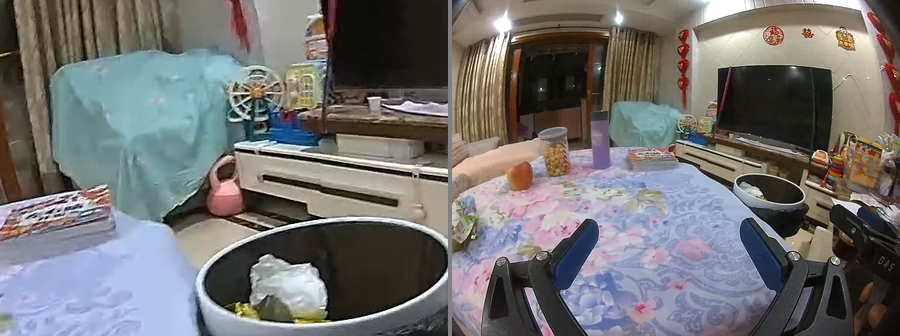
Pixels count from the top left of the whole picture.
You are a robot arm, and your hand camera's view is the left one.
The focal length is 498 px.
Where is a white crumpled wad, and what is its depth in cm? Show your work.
Pixel: (289, 284)
Edges: (249, 279), (325, 296)
Size in the image = sqrt((325 - 249)^2 + (296 - 279)^2) = 78 px
True size ≈ 6.7 cm
Distance = focal length * true size / size in the image = 498 * 6.7 / 78 = 42.8 cm
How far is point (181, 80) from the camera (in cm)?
219.2
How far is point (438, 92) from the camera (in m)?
1.381
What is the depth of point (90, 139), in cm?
221.5
